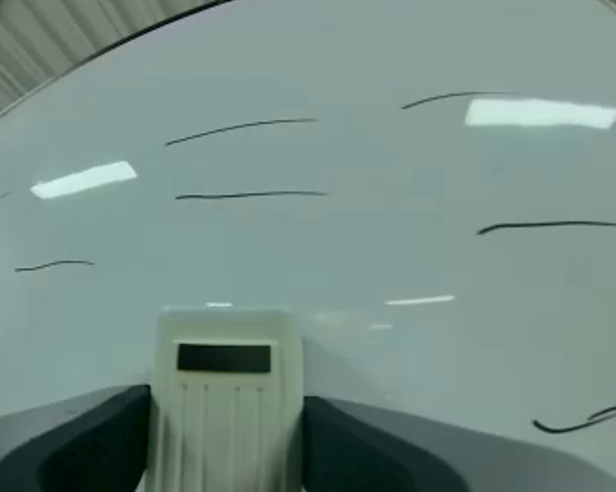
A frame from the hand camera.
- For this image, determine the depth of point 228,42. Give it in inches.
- ~9.9 inches
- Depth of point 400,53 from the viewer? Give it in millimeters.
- ~200 millimeters
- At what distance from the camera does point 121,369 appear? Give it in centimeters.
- ~11.8 centimeters
